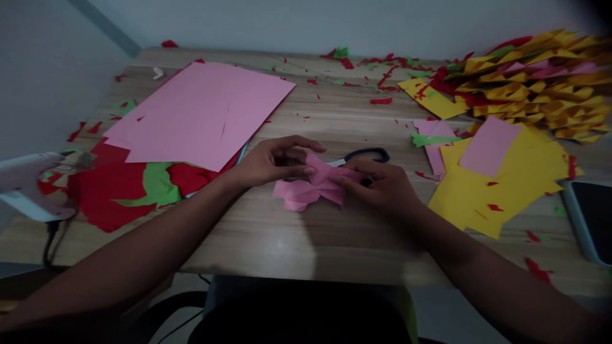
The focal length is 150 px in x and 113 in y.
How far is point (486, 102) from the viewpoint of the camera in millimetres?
291

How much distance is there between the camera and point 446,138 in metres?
0.276

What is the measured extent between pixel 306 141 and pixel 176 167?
225mm

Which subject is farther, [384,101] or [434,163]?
[384,101]

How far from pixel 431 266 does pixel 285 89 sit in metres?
0.469

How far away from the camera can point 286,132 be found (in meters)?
0.286

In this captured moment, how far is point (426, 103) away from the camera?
1.019 ft

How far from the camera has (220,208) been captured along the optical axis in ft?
0.681

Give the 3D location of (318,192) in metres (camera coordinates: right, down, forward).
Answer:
(0.018, 0.041, 0.207)

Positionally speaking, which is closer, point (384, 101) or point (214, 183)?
point (214, 183)

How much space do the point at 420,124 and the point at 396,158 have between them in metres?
0.116

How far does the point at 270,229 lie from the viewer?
0.221 meters

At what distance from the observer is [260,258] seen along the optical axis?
8.22 inches

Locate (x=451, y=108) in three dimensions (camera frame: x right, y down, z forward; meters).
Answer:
(0.300, -0.171, 0.308)

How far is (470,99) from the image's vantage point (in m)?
0.308

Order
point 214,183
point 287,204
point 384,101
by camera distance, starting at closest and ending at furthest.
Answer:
point 214,183 < point 287,204 < point 384,101

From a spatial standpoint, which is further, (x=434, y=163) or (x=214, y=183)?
(x=434, y=163)

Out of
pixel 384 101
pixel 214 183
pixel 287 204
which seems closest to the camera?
pixel 214 183

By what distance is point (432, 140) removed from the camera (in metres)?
0.275

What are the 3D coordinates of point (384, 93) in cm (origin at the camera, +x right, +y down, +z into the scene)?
(16.9, -22.1, 32.1)

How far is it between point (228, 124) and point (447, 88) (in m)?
0.469

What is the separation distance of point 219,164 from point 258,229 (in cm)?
14.9

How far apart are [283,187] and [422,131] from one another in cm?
29.5
